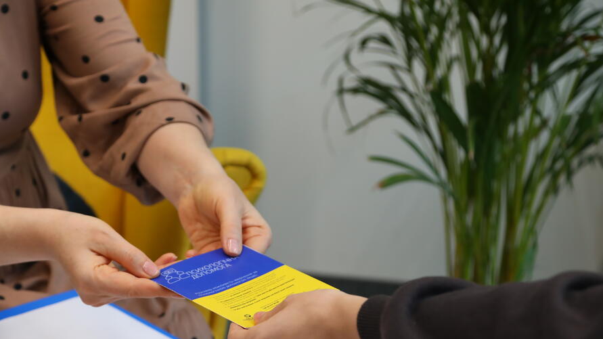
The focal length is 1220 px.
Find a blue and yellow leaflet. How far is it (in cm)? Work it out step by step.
Pixel: (237, 282)
Opposite edges: (153, 279), (332, 287)
Span in the image = sqrt((332 - 153)^2 + (287 - 279)^2) = 179 px
Real span: about 15.3 cm
Depth = focal length * real span / span in the image = 1220 * 15.3 / 179 = 104.3 cm
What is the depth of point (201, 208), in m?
1.250
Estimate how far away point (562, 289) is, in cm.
79.4
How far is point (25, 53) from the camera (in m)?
1.340
